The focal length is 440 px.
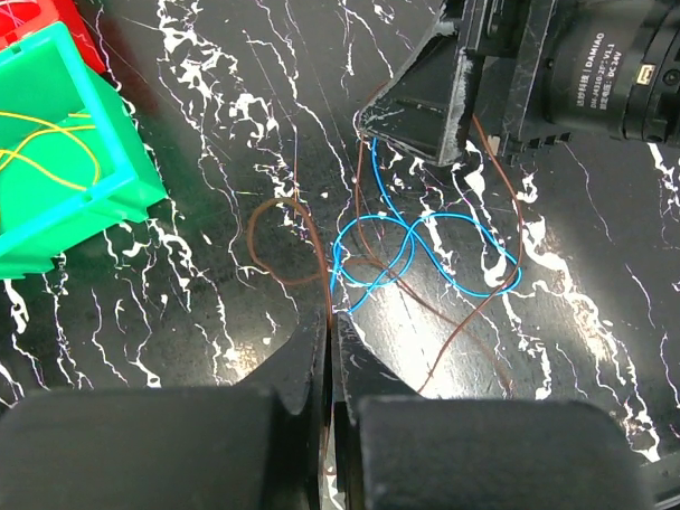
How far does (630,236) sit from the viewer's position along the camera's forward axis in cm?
34.5

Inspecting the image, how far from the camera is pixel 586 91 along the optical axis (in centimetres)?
19.1

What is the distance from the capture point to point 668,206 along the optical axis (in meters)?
0.346

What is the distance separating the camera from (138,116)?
364 mm

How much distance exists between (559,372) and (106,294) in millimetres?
369

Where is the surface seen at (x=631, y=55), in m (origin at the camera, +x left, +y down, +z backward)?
(-0.118, -0.081, -0.177)

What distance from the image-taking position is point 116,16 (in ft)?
1.218

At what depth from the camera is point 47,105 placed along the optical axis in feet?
1.111

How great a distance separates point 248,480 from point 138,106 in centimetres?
39.4

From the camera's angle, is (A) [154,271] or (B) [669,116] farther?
(A) [154,271]

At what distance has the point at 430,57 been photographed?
0.732 ft

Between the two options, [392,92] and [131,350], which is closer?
[392,92]

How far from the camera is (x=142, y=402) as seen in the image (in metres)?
0.037

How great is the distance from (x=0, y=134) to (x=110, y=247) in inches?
4.73

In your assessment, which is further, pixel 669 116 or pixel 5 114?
pixel 5 114

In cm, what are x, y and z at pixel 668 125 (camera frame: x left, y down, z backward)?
(-13.5, -5.3, -17.9)

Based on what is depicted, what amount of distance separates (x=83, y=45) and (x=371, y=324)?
31.5cm

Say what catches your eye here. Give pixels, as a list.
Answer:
- brown cable [303,244]
- blue cable [431,255]
